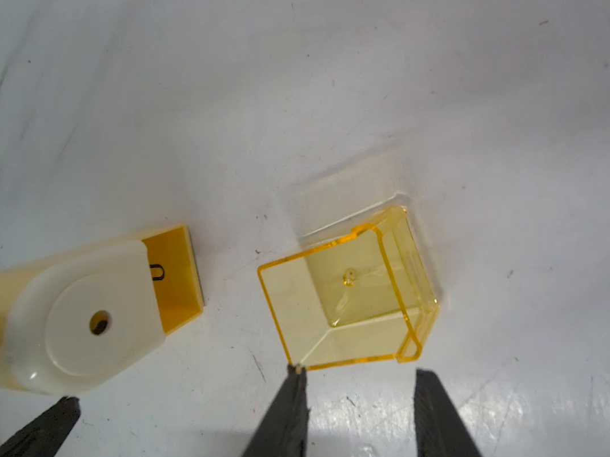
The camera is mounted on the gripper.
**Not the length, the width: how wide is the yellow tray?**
About 5.6 cm across.

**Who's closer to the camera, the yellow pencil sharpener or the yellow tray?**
The yellow pencil sharpener is in front.

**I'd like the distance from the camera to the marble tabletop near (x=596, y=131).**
I'd say 13.4 cm.

